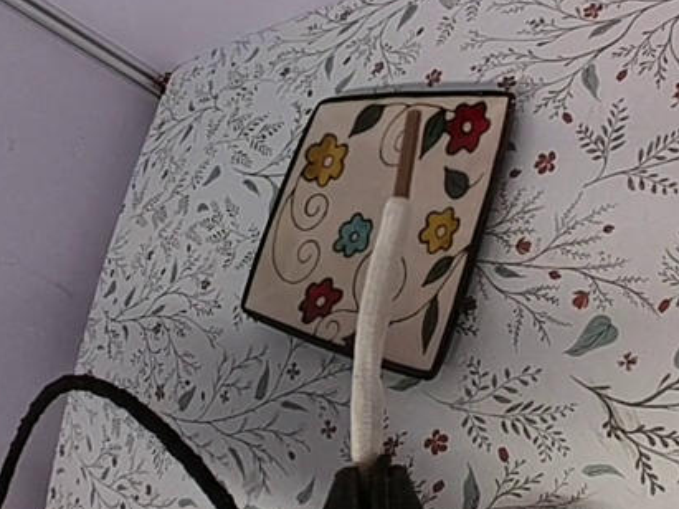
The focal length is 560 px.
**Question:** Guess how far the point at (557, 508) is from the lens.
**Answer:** 28.6 centimetres

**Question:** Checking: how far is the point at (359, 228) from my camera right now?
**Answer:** 44.3 centimetres

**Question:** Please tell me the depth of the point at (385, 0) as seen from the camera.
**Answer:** 53.4 centimetres

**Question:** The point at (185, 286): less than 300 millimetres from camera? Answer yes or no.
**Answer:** no

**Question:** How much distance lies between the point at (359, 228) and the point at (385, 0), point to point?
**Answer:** 25.7 centimetres

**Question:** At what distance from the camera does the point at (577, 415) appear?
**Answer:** 29.7 centimetres

